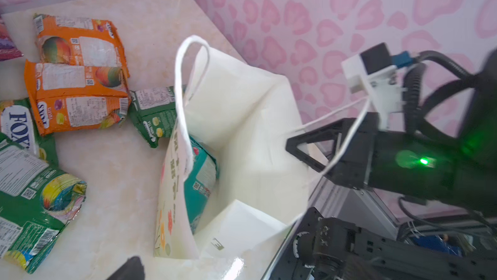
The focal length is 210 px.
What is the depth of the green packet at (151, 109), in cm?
43.4
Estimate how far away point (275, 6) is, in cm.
57.0
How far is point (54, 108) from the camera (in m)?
0.358
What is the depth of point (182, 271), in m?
0.385
